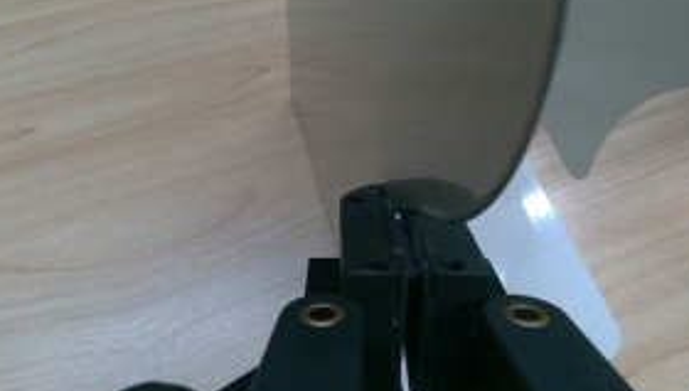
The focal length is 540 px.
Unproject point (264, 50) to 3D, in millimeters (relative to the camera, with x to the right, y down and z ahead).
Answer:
(-37, -66, 245)

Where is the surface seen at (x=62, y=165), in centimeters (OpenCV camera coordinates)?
(-10.8, -1.1, 20.4)

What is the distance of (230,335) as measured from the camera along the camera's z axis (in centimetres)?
17.3

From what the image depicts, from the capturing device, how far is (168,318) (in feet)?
0.572

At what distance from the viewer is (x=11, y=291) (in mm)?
176

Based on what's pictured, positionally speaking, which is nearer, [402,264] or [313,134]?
[402,264]

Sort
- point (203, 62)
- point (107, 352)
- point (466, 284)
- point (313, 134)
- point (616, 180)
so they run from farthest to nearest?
point (203, 62) > point (616, 180) > point (313, 134) > point (107, 352) > point (466, 284)

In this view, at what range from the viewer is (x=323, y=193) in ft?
0.651

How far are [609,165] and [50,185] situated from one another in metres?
0.221

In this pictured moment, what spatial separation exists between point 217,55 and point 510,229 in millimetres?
148

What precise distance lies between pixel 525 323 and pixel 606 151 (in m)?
0.179

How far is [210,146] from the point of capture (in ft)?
0.700

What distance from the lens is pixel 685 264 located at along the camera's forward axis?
7.80 inches

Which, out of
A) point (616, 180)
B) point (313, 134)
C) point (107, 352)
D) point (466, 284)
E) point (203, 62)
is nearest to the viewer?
point (466, 284)

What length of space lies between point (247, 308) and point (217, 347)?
0.016 m

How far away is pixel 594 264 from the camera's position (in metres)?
0.196

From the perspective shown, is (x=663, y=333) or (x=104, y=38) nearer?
(x=663, y=333)

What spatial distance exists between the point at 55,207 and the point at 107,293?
0.042 meters

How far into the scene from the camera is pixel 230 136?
217 mm

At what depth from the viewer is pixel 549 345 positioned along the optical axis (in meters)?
0.067

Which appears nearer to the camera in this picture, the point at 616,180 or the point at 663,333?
the point at 663,333

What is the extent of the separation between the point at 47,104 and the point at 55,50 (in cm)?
3.3

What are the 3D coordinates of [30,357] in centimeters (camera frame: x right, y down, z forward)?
(-9.8, 5.1, 16.5)
